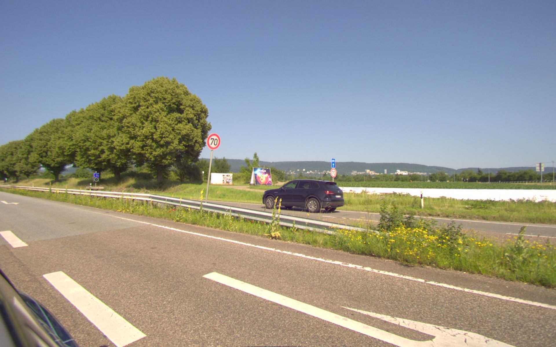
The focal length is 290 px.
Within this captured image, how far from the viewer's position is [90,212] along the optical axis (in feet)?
41.4

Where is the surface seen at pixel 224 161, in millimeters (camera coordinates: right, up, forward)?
(-12019, 2699, 70448)

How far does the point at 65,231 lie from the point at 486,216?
53.4ft

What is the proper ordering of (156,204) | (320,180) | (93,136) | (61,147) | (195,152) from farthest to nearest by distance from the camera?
(61,147) > (93,136) > (195,152) > (320,180) > (156,204)

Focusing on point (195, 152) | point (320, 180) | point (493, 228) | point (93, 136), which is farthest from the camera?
point (93, 136)

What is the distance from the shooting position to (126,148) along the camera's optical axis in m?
38.3

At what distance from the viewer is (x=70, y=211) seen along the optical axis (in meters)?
13.5

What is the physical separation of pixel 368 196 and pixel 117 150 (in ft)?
120

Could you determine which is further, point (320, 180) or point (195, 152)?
point (195, 152)

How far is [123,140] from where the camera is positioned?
123 feet

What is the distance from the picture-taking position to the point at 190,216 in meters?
9.91

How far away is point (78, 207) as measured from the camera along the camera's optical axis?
1516 centimetres

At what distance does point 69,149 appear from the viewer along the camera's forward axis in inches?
2153

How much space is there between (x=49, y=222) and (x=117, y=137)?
34.9m

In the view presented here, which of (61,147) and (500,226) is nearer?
(500,226)

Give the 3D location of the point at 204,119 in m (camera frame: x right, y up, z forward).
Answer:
(-10.20, 7.56, 42.57)

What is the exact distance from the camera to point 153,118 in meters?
39.8

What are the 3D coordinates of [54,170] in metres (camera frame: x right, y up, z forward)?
(-59.89, 0.52, 79.06)

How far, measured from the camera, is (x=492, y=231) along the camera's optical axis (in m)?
8.88

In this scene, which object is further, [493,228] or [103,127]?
[103,127]

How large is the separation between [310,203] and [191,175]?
142 feet

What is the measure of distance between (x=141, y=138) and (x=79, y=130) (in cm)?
2803

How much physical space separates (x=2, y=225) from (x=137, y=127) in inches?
1193
